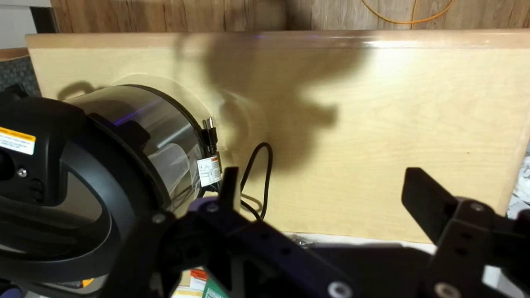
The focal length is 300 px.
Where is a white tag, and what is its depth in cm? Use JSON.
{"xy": [208, 164], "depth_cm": 53.3}
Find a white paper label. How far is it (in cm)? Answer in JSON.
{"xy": [17, 141], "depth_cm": 30.7}
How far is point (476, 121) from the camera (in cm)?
48.6
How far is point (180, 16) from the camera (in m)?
1.318
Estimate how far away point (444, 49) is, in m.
0.457
